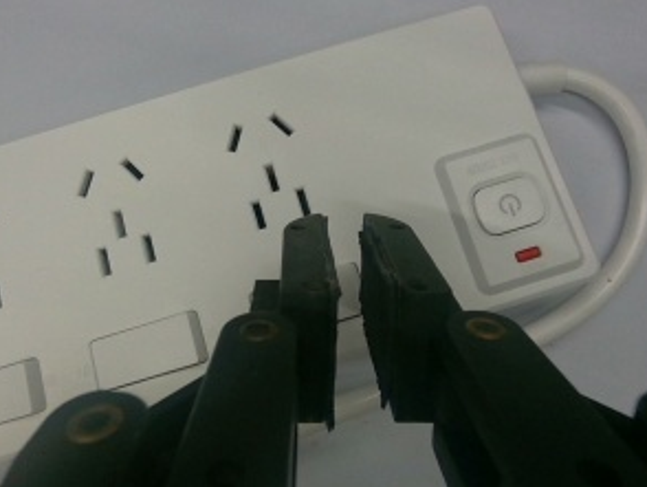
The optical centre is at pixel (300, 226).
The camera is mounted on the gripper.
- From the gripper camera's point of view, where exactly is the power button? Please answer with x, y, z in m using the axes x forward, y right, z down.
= (0.126, 0.054, -0.006)
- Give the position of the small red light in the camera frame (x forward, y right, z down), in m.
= (0.123, 0.058, 0.007)
